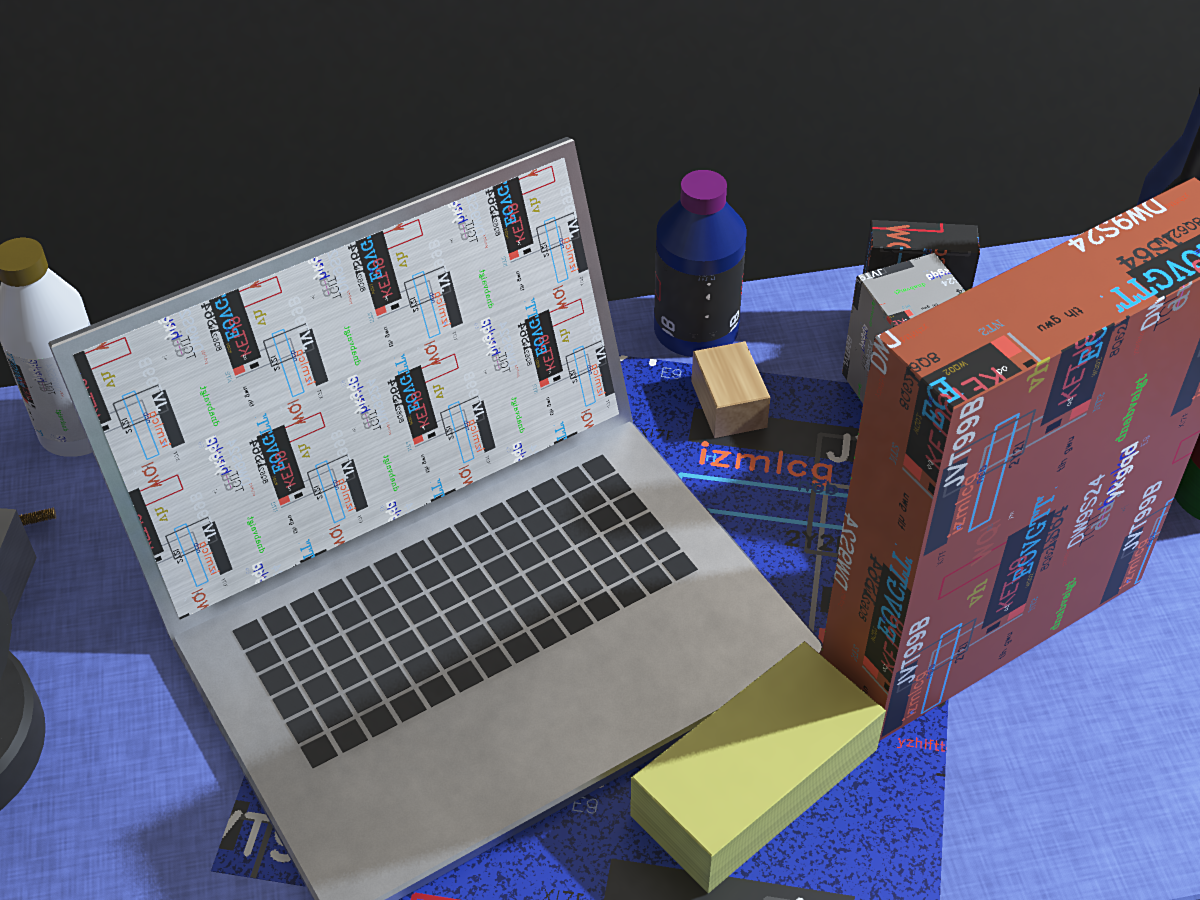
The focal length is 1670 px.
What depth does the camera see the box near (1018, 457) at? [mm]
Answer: Estimated at 824 mm.
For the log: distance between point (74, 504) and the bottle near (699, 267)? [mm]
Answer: Around 438 mm.
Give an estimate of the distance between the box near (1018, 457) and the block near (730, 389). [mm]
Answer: Roughly 313 mm.
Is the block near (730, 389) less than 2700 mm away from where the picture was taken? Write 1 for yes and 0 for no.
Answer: 1
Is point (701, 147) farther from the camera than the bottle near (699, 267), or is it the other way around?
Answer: Farther: point (701, 147)
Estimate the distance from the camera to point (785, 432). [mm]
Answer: 1128 mm.
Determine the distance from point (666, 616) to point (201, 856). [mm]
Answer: 302 mm or so.
